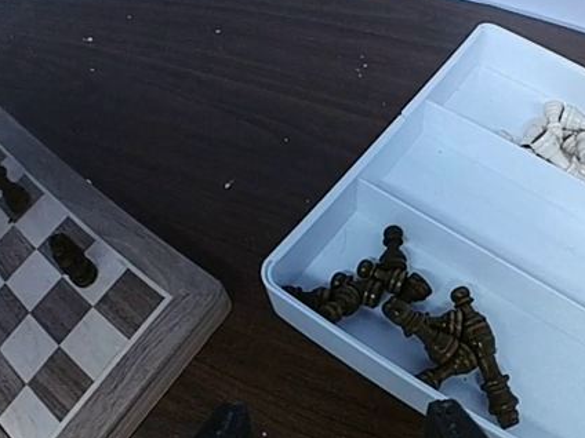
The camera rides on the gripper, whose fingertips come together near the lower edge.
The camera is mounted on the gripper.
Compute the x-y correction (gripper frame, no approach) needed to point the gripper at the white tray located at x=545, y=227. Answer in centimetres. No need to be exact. 13 cm right / 5 cm down.
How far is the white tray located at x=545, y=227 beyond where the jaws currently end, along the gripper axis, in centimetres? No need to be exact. 18 cm.
